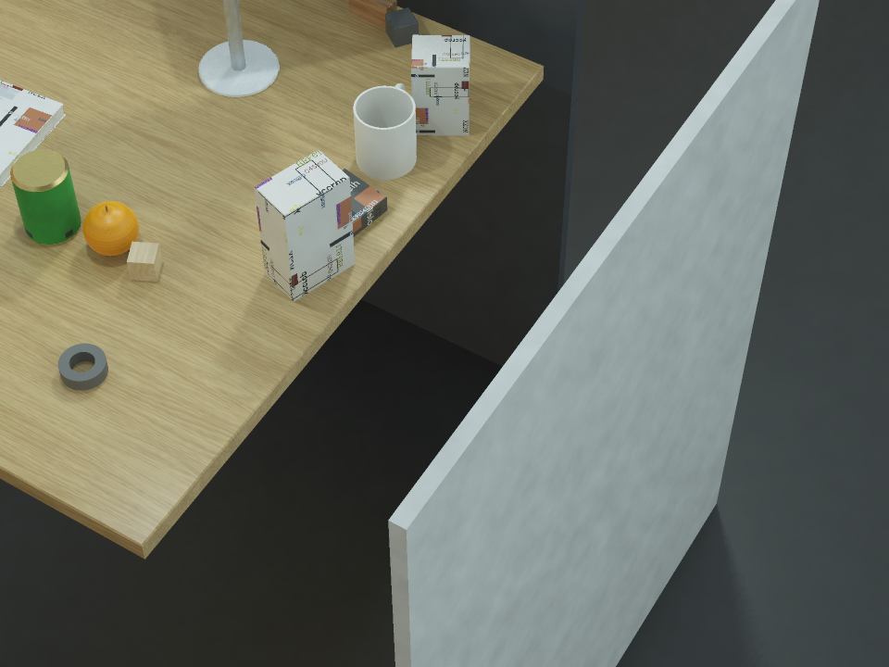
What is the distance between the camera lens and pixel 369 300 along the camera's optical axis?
343.2 cm

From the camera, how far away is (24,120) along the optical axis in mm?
2513

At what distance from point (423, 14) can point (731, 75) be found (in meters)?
0.814

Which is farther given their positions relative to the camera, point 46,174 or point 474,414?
point 46,174

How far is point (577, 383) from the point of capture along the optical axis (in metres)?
2.025

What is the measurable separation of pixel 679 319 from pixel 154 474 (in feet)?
2.253

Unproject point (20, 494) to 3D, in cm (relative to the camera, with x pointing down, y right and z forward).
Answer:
(27.8, -73.3, 317.1)

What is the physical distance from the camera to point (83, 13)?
268.2 centimetres

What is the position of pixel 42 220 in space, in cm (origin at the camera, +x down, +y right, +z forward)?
(-14.5, -51.8, 235.8)

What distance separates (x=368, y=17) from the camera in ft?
8.744

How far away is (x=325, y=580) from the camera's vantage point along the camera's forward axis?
3.061m

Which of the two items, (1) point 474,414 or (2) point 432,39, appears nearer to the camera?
(1) point 474,414

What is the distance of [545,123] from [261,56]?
0.469 metres

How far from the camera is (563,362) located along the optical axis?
1940mm

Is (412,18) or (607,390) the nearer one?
(607,390)

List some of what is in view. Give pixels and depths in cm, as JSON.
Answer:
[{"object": "box", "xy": [306, 224], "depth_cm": 225.0}]

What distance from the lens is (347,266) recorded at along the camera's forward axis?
7.770 ft

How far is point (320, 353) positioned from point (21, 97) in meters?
0.967
